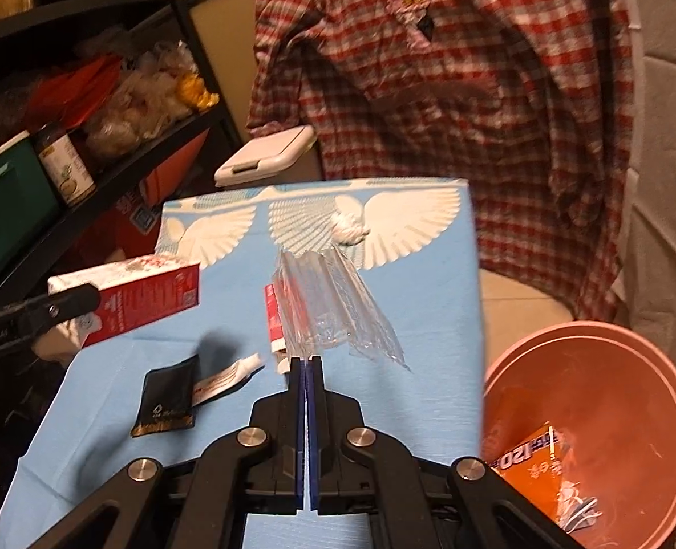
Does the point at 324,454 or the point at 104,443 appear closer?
the point at 324,454

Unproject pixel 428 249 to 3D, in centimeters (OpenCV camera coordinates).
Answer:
(9.8, -2.7, 37.2)

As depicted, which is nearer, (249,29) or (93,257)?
(93,257)

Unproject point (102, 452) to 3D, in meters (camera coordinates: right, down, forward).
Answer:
(-0.224, 0.173, 0.250)

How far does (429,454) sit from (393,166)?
0.727m

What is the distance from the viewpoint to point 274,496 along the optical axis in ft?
0.206

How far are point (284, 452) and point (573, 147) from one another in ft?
1.750

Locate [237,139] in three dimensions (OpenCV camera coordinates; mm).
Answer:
(-267, -370, 881)

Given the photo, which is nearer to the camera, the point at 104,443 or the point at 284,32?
the point at 104,443

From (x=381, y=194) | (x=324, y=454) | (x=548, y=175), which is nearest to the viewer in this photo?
(x=324, y=454)

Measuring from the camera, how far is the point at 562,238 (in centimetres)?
57.0

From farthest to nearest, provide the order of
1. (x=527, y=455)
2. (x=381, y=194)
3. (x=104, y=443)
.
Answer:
(x=381, y=194)
(x=527, y=455)
(x=104, y=443)

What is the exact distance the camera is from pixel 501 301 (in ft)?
2.284

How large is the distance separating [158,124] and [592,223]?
92.3cm

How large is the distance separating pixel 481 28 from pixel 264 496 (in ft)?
2.100

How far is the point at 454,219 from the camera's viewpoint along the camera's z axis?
1.307ft

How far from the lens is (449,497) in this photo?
63 mm

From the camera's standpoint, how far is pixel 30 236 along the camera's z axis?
0.383 metres

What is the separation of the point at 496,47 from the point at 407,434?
0.582m

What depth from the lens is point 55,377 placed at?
445 mm

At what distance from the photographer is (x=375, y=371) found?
0.267 m

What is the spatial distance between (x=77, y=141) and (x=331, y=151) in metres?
0.582

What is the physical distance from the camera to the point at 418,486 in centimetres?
6.1
